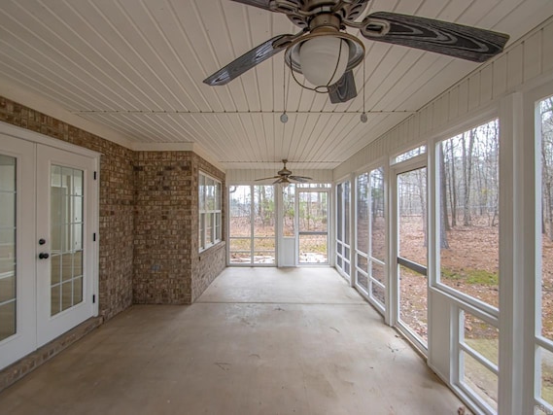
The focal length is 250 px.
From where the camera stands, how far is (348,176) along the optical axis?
5218 millimetres

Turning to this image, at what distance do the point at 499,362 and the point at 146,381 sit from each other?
8.92 ft

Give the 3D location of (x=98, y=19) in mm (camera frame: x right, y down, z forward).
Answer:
(-997, -1051, 1397)

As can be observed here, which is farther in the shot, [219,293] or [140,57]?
[219,293]

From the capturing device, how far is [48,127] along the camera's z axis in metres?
2.55

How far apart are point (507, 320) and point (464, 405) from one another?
0.91 m

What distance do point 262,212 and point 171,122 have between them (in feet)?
13.0

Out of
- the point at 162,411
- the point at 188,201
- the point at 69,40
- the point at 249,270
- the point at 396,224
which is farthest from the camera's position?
the point at 249,270

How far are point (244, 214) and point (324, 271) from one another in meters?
2.52

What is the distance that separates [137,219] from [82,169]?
1158 mm

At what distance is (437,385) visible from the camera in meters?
2.22

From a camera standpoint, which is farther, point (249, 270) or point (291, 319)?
point (249, 270)

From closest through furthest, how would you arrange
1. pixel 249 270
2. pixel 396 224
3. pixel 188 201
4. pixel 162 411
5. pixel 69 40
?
pixel 69 40 → pixel 162 411 → pixel 396 224 → pixel 188 201 → pixel 249 270

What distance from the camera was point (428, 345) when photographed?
2506 mm

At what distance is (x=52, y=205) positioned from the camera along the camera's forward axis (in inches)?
107

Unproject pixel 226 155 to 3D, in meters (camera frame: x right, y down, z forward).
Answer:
(-1.00, -1.04, 5.06)

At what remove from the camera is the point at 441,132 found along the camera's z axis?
2316 millimetres

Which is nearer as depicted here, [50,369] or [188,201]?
[50,369]

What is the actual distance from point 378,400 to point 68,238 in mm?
3560

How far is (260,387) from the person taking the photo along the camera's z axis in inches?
85.1

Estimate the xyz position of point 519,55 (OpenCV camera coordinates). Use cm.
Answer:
(148, -92, 156)

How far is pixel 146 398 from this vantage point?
2009 millimetres

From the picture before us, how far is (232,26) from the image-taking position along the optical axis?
146 centimetres
